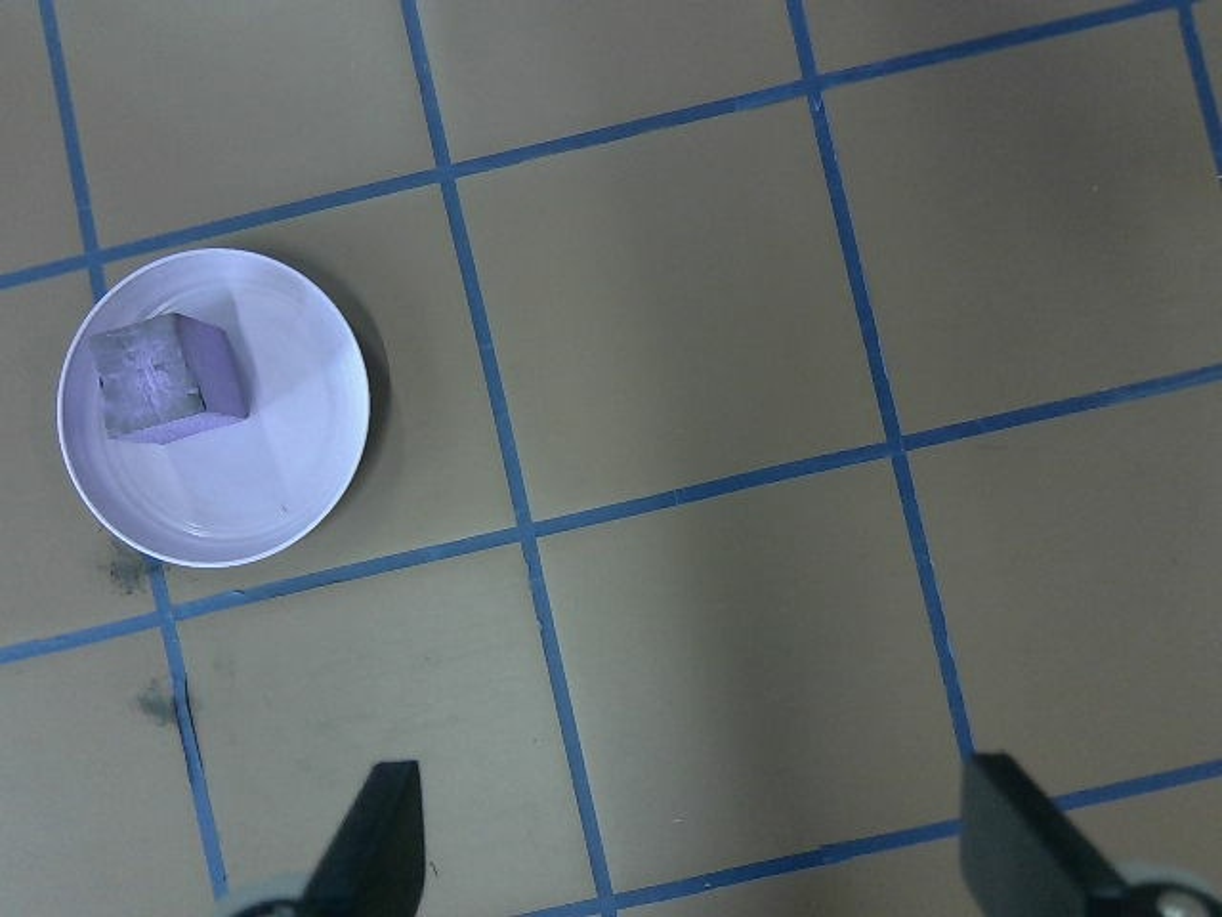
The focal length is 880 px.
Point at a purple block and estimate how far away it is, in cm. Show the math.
Location: (167, 371)
Endpoints: (102, 397), (234, 357)
Size in pixels = √((234 - 102)² + (397 - 357)²) = 138 px
Actual size ≈ 7.9 cm
Depth = focal length × actual size / size in pixels = 880 × 7.9 / 138 = 50.4 cm
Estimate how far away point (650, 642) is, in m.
0.559
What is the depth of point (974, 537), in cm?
55.4
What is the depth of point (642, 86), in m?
0.573
